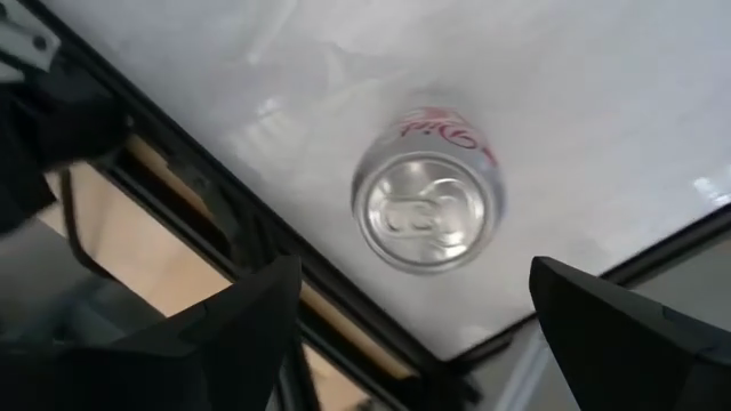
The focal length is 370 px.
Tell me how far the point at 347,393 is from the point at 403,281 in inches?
5.40

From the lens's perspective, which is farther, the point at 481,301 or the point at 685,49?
the point at 481,301

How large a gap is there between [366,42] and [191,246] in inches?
8.45

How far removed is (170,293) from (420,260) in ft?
0.998

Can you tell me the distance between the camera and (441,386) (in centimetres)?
34.2

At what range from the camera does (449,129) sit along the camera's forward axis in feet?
0.457

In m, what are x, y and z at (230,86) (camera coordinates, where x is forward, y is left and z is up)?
(0.264, 0.099, 0.088)

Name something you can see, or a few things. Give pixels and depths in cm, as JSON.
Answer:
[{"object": "upright silver aluminium can", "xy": [428, 206], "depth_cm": 14.1}]

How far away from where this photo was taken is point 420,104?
248 mm

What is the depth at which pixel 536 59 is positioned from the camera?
22.5 cm

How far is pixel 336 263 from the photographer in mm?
317

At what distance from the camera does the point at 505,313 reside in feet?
1.024

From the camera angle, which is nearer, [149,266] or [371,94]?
[371,94]

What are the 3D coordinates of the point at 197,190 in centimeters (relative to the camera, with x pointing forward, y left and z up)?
(27.9, 13.0, 1.4)

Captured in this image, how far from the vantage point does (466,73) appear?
0.771 feet

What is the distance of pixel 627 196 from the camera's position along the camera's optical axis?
0.828 feet

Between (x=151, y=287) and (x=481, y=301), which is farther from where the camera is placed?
(x=151, y=287)

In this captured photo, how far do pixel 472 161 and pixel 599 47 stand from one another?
152mm
